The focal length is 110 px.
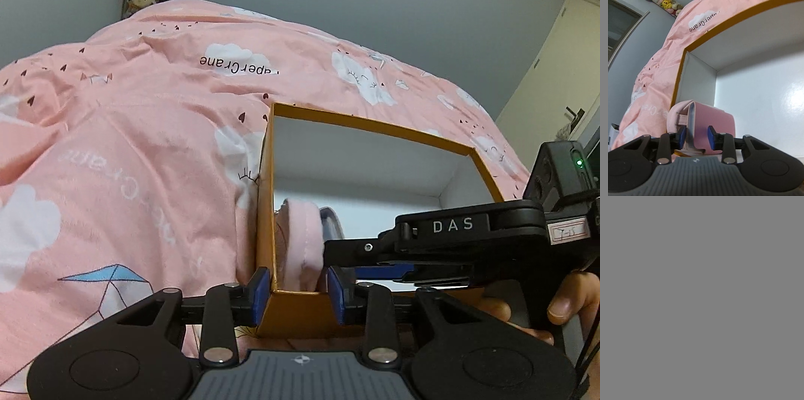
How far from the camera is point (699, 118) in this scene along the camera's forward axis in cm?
14.8

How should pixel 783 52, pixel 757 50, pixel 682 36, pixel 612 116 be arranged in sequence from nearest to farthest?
pixel 783 52, pixel 757 50, pixel 682 36, pixel 612 116

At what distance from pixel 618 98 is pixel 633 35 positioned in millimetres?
903

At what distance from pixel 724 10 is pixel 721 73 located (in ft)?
1.01

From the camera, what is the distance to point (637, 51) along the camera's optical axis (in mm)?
1241

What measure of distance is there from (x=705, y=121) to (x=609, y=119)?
141.5 cm

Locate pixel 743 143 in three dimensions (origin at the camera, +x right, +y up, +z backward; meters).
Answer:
(0.032, -0.036, -0.084)

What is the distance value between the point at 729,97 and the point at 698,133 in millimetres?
139

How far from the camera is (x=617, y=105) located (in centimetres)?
105.8

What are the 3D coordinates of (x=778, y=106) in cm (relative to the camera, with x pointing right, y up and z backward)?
(12.8, -1.3, -17.0)

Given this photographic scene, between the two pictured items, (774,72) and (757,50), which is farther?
(757,50)

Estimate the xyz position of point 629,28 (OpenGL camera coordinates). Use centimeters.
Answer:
(-111.4, 108.1, -116.9)

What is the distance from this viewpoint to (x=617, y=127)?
612 millimetres

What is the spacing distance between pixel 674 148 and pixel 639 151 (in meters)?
0.04

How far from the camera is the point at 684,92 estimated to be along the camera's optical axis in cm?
22.1

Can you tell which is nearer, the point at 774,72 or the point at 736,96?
the point at 774,72

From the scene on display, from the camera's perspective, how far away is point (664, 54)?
20.26 inches

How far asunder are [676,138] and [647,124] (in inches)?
8.04

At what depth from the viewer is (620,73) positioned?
3.553ft

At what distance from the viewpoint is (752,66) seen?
23.0cm

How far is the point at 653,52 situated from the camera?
1.42 m

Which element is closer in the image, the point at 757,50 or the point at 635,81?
the point at 757,50

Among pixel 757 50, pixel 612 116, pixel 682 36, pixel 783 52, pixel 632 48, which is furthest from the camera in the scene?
pixel 632 48
